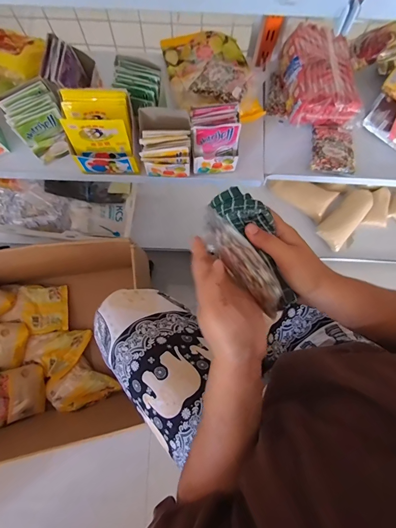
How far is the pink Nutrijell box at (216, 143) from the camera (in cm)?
57.9
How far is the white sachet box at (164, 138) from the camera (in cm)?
56.3
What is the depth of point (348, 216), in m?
1.006
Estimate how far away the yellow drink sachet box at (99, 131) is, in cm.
55.2
